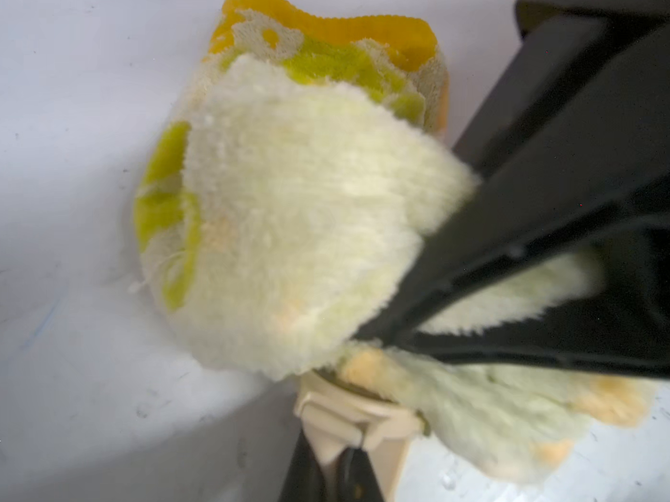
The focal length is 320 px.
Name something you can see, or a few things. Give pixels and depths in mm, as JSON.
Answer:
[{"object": "beige watch", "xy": [346, 411], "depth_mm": 77}, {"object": "fluffy yellow-green cloth", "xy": [292, 221], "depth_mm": 57}]

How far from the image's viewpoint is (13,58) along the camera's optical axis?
131mm

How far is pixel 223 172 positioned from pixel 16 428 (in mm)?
91

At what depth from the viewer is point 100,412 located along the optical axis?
9.1 cm

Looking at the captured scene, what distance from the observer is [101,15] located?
15.1cm

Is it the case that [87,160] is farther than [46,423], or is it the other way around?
[87,160]

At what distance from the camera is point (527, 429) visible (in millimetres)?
75

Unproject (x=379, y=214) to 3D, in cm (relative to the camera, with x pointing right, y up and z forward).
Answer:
(0.8, 0.6, 5.8)

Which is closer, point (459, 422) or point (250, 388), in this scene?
point (459, 422)

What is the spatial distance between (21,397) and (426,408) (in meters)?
0.109

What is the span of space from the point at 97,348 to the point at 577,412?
13.0cm

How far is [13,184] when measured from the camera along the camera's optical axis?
0.110 meters

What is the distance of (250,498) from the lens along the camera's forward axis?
92mm

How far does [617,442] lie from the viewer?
120 mm

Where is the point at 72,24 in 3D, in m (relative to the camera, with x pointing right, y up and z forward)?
(-0.123, 0.100, 0.145)

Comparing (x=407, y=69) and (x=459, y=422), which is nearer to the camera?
(x=459, y=422)

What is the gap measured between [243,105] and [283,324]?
0.039 m

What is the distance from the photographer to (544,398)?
0.252 feet
